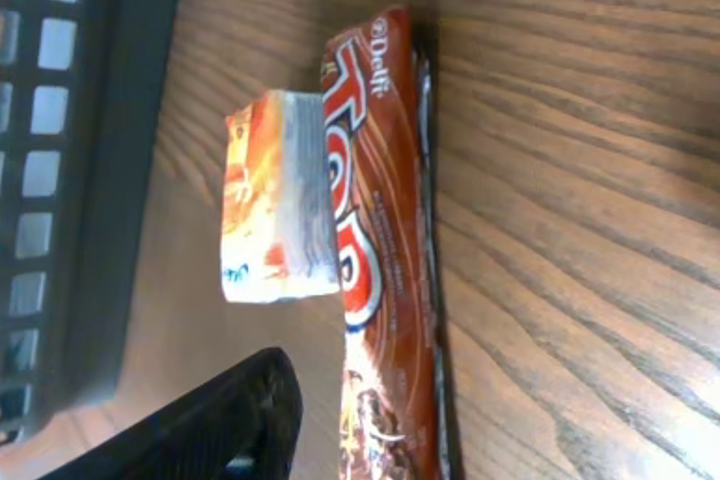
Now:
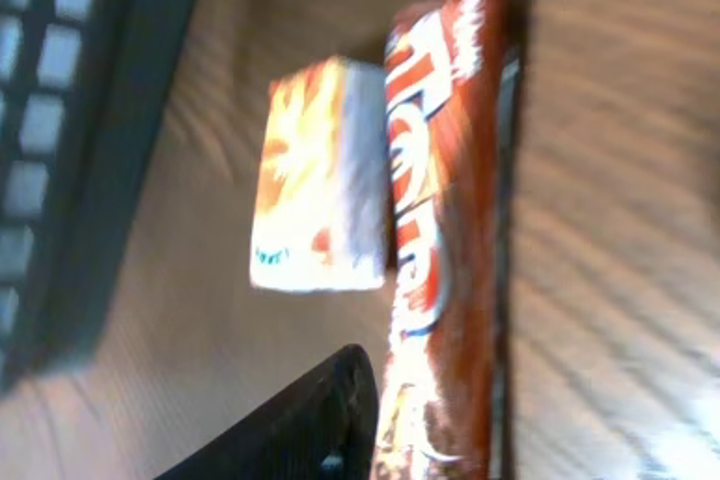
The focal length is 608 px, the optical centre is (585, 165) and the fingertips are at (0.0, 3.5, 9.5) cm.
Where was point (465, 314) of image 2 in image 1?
[398, 307]
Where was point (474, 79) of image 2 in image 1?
[387, 95]
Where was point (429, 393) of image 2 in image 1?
[370, 382]
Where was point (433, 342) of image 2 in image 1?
[369, 336]
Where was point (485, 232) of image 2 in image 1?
[415, 231]
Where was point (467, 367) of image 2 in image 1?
[405, 354]
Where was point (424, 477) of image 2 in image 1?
[374, 457]
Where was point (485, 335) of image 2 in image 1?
[423, 324]
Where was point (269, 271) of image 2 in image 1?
[236, 287]
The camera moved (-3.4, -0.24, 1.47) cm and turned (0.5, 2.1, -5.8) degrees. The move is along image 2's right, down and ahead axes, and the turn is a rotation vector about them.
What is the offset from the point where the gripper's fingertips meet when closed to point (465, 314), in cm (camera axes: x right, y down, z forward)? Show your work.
In image 1: (398, 307)
Lens distortion: small
Without the rotation = (398, 307) rotated by (-0.5, -2.1, 5.8) degrees = (359, 293)
Disparity in x = 359 - 465 = -106 px
Pixels from centre = 359 - 585 = -226 px
Depth = (focal length * move right - pixels from centre * move ahead) / disparity = (608 * (-3.4) - (-226) * 1.47) / (-106) = (-2067.2 - (-332.22)) / (-106) = -1734.98 / (-106) = 16.4 cm
Right of the camera = (x - centre x) * depth / focal length = (465 - 585) * 16.4 / 608 = -3.2 cm
Down from the camera = (y - centre y) * depth / focal length = (314 - 165) * 16.4 / 608 = 4.0 cm
Offset = (right, down, depth) - fingertips = (-3.2, 4.0, 16.4) - (0.0, 3.5, 9.5) = (-3.2, 0.5, 6.9) cm
Between the fingers? no
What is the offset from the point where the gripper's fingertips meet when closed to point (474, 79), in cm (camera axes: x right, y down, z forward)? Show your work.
In image 1: (387, 95)
Lens distortion: small
Without the rotation = (387, 95) rotated by (-0.5, -2.1, 5.8) degrees = (370, 79)
Disparity in x = 370 - 474 = -104 px
Pixels from centre = 370 - 585 = -215 px
Depth = (focal length * move right - pixels from centre * move ahead) / disparity = (608 * (-3.4) - (-215) * 1.47) / (-104) = (-2067.2 - (-316.05)) / (-104) = -1751.15 / (-104) = 16.8 cm
Right of the camera = (x - centre x) * depth / focal length = (474 - 585) * 16.8 / 608 = -3.1 cm
Down from the camera = (y - centre y) * depth / focal length = (79 - 165) * 16.8 / 608 = -2.4 cm
Offset = (right, down, depth) - fingertips = (-3.1, -2.4, 16.8) - (0.0, 3.5, 9.5) = (-3.1, -5.9, 7.3) cm
Between the fingers? no
